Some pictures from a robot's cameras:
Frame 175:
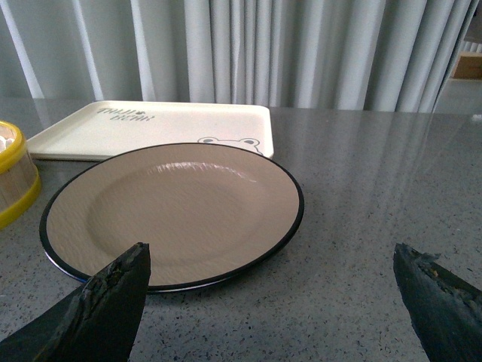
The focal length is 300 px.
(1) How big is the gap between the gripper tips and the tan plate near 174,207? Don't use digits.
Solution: twenty-two centimetres
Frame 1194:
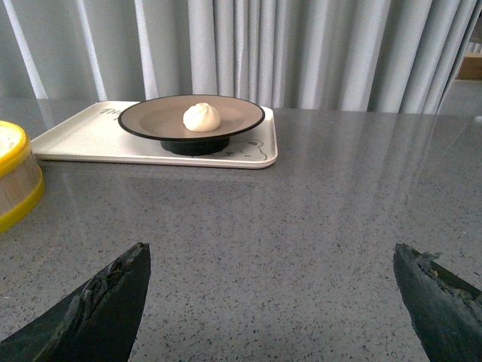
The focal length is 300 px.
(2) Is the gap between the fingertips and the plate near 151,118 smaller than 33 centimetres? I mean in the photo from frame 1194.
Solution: no
